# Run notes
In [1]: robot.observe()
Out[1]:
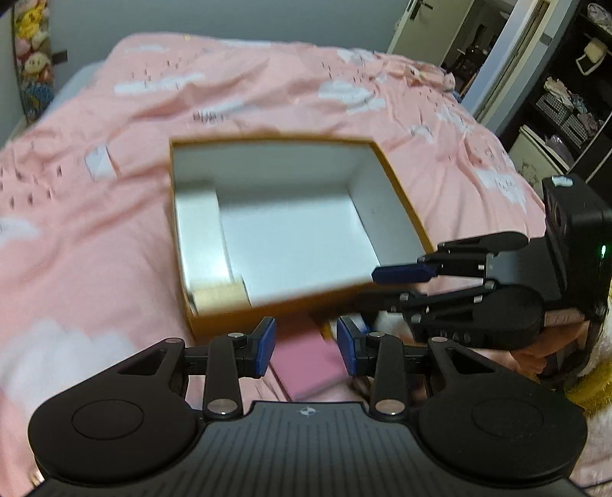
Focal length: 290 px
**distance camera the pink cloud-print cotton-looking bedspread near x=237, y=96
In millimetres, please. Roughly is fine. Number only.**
487

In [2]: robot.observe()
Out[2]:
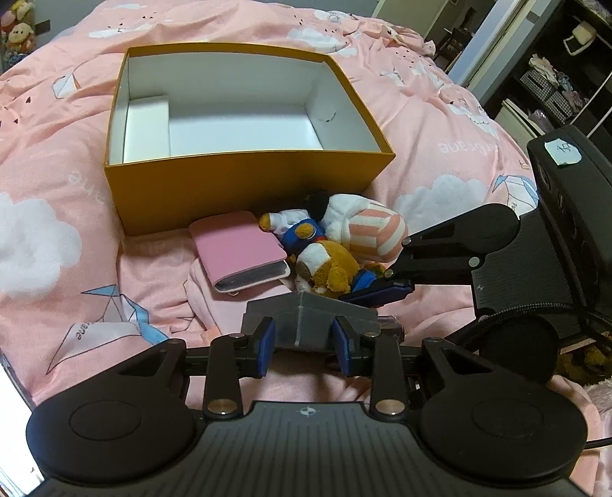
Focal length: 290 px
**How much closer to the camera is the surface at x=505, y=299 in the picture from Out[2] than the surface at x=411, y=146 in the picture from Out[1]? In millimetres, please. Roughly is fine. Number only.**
290

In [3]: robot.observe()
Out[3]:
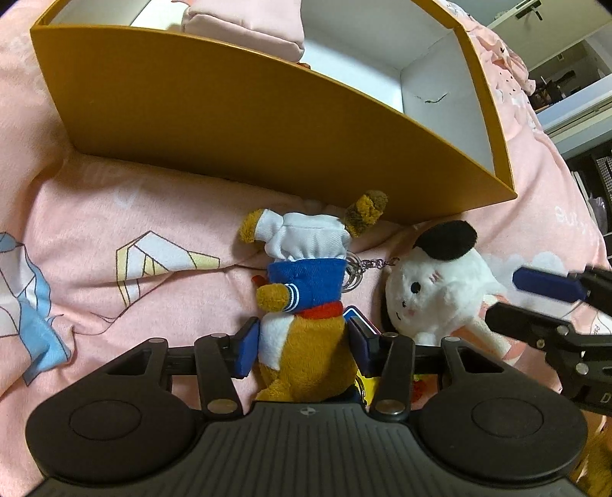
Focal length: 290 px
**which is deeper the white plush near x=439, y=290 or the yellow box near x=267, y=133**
white plush

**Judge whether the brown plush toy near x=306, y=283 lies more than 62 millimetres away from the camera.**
yes

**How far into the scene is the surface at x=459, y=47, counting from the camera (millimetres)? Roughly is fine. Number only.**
205

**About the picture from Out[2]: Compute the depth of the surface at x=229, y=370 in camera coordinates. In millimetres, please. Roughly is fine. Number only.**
77

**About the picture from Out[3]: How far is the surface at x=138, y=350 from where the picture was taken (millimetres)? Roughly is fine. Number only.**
79

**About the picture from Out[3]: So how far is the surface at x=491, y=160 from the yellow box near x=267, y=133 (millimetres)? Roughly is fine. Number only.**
177

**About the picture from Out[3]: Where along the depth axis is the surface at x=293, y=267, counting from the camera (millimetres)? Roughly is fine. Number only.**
133

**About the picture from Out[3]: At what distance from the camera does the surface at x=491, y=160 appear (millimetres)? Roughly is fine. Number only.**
184

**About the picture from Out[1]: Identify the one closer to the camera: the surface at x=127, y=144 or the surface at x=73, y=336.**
surface at x=73, y=336

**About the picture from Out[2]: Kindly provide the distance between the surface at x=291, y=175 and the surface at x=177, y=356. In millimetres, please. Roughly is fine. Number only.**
210

